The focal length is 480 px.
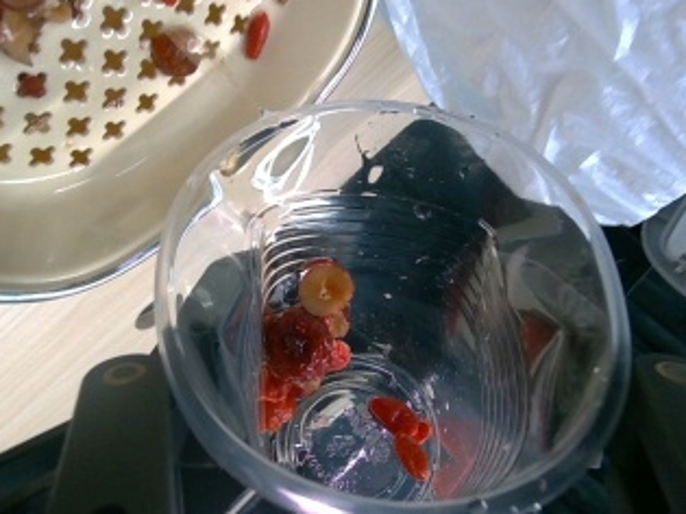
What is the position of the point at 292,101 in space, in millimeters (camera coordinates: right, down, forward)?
(-17, -52, 158)

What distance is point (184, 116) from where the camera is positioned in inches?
5.77

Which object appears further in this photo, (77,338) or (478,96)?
(77,338)

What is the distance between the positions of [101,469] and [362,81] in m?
0.440

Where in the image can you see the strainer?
(3, 225)

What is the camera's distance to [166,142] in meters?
0.146

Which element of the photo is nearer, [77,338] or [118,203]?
[118,203]

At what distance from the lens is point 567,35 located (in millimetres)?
179

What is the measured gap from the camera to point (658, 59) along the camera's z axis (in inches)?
6.61

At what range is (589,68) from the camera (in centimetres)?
18.4

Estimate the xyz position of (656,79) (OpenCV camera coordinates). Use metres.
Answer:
(0.114, -0.065, 0.173)

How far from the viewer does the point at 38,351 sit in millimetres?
302

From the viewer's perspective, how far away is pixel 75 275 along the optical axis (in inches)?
5.24

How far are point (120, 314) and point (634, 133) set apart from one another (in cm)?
34.1

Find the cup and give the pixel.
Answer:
(480, 264)

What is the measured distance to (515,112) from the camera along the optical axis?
22.8 centimetres

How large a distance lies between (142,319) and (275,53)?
294 millimetres

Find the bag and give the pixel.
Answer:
(613, 92)

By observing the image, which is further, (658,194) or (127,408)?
(658,194)

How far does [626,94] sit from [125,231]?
18.9cm
